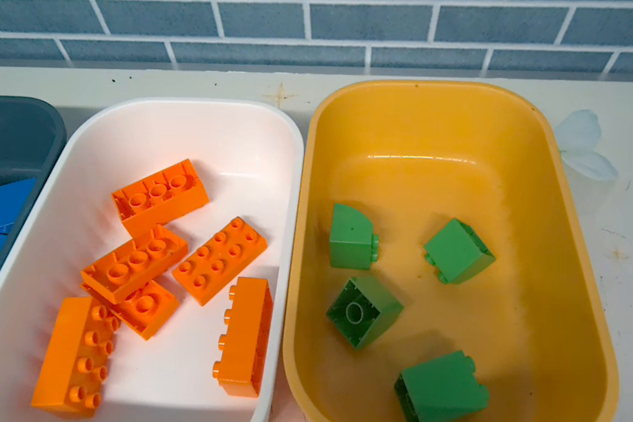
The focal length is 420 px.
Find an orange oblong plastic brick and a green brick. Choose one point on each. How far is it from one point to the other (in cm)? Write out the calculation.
Orange oblong plastic brick: at (237, 243), depth ≈ 30.7 cm
Green brick: at (460, 256), depth ≈ 28.1 cm
Gap in the image plane ≈ 15.5 cm
Depth gap = 30.7 - 28.1 = 2.6 cm
Distance = √(gap in the image plane² + depth gap²) = √(15.5² + 2.6²) = 15.7 cm
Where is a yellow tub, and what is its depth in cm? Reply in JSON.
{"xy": [423, 153], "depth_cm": 35.1}
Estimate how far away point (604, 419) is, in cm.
19.2
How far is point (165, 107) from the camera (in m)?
0.310
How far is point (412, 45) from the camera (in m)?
0.433
